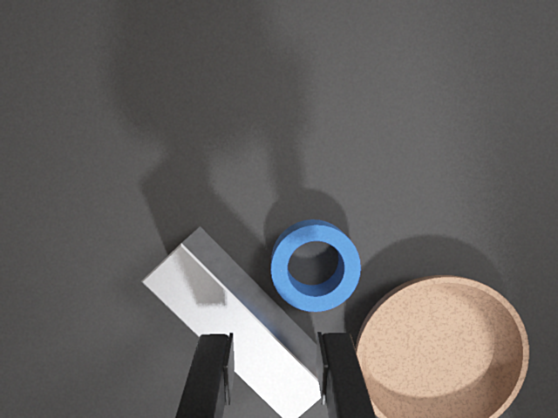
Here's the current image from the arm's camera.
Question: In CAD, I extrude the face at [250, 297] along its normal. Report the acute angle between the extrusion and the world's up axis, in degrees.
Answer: approximately 90°

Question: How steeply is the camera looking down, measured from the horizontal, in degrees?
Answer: approximately 82°

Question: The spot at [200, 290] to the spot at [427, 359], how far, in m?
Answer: approximately 0.149 m

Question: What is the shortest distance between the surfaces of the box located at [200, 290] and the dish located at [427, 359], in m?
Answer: approximately 0.019 m

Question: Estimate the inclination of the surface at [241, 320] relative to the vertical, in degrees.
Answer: approximately 90°

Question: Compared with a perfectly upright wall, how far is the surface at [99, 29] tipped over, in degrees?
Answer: approximately 90°

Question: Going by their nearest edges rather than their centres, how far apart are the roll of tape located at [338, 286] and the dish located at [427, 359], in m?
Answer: approximately 0.017 m

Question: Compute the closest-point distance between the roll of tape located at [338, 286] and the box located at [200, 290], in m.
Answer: approximately 0.010 m

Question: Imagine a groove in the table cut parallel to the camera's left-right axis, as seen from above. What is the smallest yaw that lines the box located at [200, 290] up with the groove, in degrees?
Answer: approximately 47°

